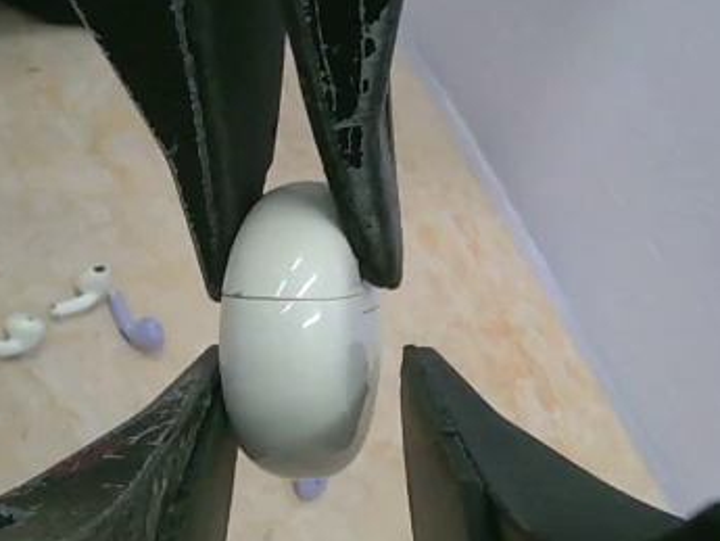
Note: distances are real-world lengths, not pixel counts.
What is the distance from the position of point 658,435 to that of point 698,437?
0.030 metres

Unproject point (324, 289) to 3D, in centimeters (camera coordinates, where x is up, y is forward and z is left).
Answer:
(-0.3, 12.2, 0.5)

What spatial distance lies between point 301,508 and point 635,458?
33.5cm

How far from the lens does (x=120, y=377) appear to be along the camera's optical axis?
0.357 meters

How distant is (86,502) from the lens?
8.1 centimetres

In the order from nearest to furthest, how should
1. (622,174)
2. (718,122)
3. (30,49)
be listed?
(30,49) < (718,122) < (622,174)

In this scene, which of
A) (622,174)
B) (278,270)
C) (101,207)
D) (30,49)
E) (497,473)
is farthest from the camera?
(622,174)

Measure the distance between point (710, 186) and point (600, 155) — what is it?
0.091m

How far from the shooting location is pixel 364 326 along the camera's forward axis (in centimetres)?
12.8

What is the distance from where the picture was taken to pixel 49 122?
1.343ft

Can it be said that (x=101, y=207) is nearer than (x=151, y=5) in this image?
No

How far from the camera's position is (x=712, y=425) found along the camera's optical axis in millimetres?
610

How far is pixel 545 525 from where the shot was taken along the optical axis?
72 millimetres

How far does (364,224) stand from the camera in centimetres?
12.2

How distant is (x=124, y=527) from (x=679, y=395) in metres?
0.615

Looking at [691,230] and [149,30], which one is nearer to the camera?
[149,30]

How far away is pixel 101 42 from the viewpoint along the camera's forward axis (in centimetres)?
10.7

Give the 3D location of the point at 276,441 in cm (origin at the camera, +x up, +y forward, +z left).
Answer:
(-2.6, 12.5, 1.3)

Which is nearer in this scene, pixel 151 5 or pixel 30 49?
pixel 151 5

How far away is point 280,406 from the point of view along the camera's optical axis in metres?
0.122

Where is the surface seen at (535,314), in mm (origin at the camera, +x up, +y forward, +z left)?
(-34, 640, -136)

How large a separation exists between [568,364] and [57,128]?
0.411 m
